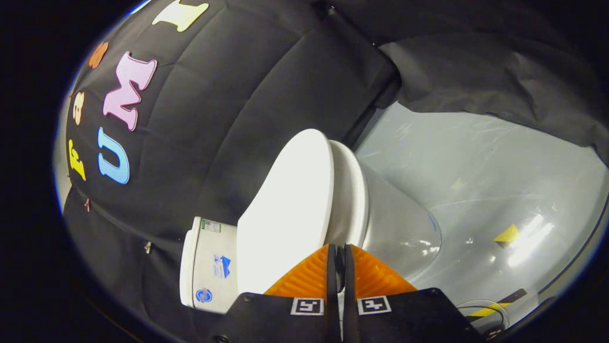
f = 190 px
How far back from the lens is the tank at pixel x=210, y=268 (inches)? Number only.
16.8
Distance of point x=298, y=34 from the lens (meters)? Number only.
0.591
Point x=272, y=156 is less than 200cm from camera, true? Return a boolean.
true
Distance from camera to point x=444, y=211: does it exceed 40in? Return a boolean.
false
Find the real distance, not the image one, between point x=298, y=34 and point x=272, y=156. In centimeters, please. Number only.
66.9
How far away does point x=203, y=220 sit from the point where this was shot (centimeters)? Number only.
58.2
